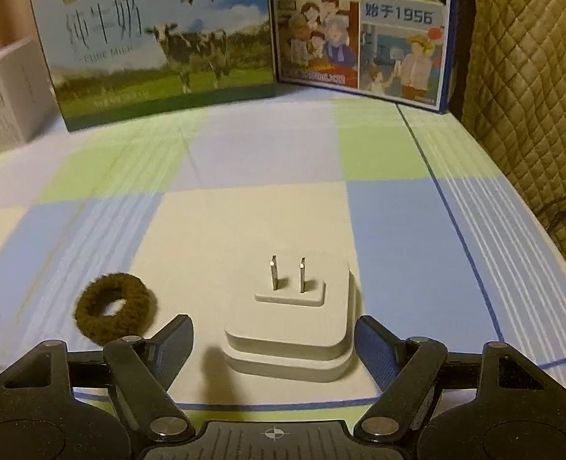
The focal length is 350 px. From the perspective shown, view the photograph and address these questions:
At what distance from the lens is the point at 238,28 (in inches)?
13.90

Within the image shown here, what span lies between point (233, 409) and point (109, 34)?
39.3cm

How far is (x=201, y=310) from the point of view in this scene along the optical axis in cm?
19.7

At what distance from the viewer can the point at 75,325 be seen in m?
0.189

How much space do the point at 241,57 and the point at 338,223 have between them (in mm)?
249

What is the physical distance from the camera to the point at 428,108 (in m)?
0.376

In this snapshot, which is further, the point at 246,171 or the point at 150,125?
the point at 150,125

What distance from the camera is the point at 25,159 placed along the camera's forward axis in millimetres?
364

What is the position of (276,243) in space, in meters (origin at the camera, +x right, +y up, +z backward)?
(-0.004, -0.009, -0.234)

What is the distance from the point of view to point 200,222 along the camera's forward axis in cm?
25.4

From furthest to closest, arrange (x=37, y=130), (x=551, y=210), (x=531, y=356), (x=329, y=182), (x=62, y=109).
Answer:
(x=551, y=210)
(x=37, y=130)
(x=62, y=109)
(x=329, y=182)
(x=531, y=356)

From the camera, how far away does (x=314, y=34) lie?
1.280 ft

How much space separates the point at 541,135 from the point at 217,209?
0.546 metres

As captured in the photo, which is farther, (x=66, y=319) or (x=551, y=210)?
(x=551, y=210)

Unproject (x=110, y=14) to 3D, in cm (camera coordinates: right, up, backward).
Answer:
(-19.0, 24.1, -31.5)

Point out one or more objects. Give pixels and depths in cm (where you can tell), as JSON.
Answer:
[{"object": "white charger plug", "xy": [292, 327], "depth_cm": 15.4}, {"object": "soft brown hair tie", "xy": [114, 308]}]

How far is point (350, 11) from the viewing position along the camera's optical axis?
35.0 cm

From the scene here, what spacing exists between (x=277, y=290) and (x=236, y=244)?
78 mm
